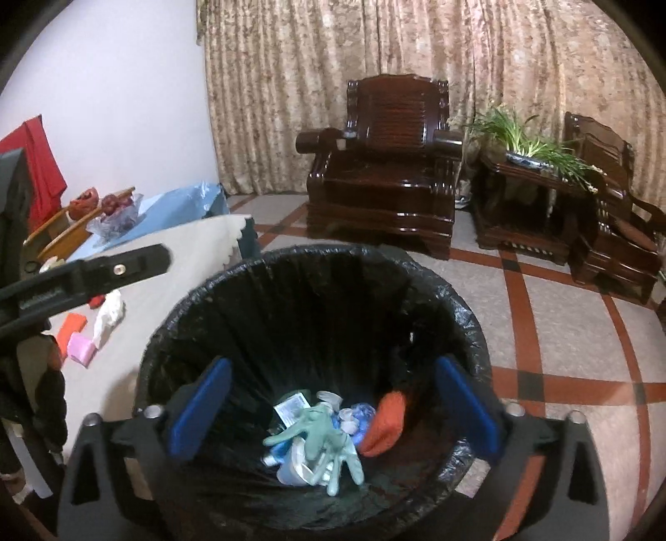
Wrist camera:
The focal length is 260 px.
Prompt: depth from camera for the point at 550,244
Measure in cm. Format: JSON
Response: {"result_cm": 106.6}

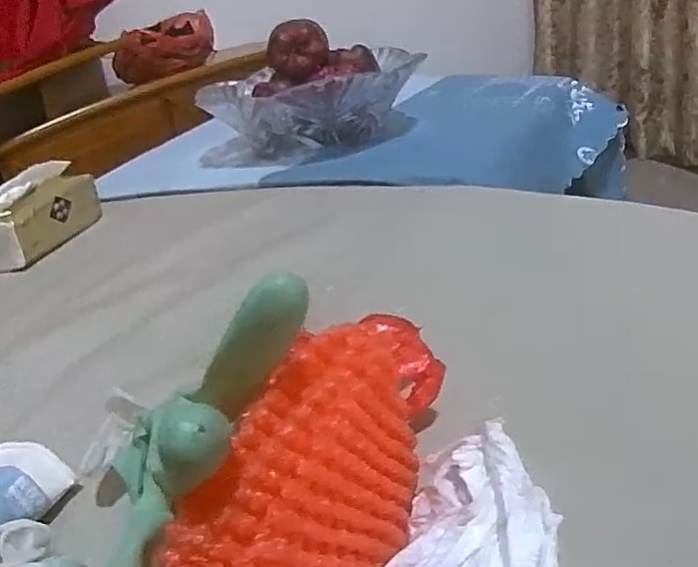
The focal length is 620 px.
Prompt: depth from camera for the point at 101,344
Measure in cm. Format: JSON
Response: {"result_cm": 37.4}

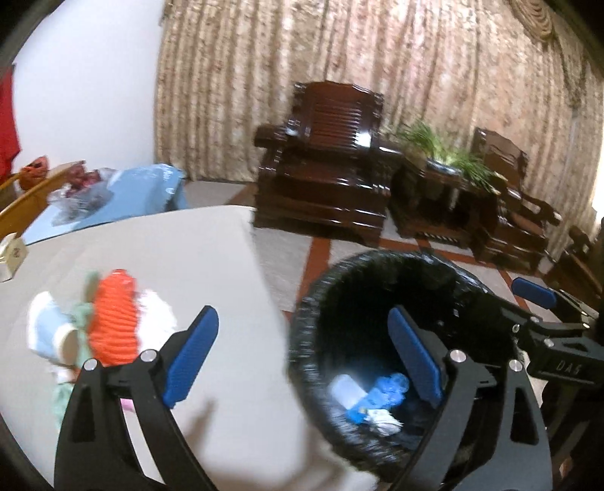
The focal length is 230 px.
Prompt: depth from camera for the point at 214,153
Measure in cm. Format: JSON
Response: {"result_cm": 202.7}

